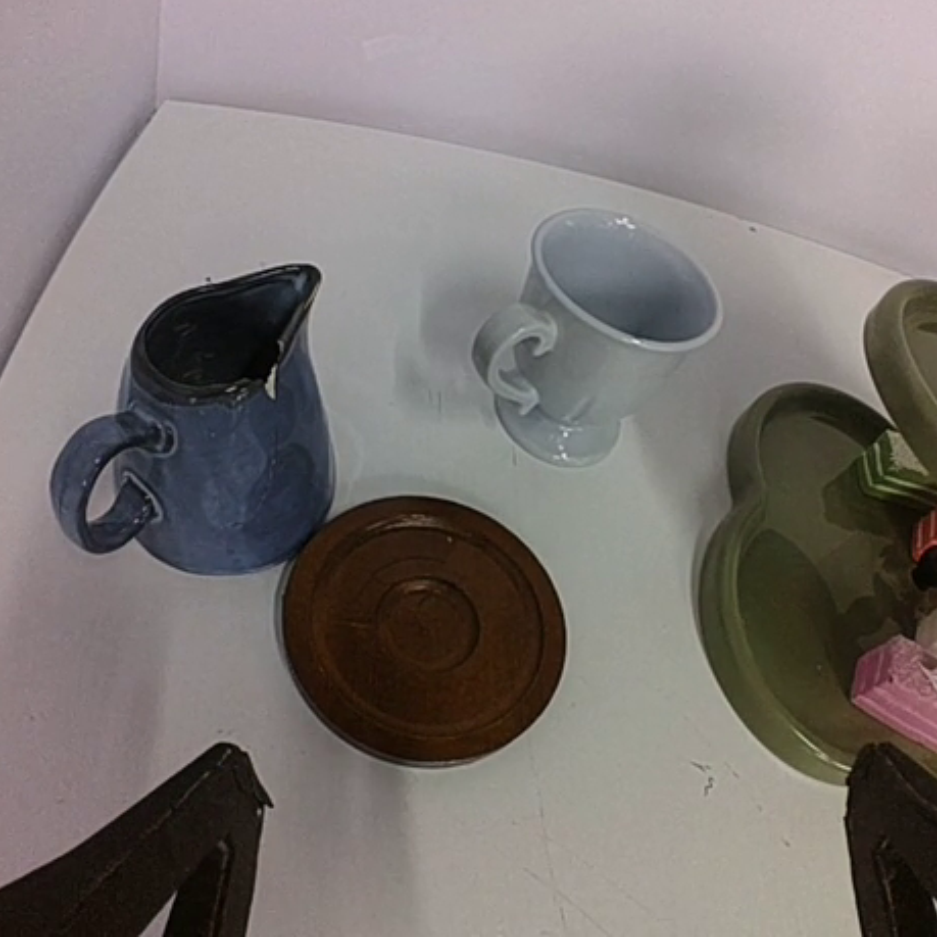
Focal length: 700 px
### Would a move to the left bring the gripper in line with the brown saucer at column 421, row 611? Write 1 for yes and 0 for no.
1

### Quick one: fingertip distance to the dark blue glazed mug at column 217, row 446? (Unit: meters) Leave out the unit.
0.163

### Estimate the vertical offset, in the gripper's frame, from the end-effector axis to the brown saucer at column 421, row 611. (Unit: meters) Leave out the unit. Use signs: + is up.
-0.083

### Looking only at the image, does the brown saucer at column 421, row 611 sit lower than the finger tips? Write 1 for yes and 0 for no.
0

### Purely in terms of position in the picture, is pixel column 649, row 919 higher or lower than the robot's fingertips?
lower

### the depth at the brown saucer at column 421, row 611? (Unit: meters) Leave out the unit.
0.257

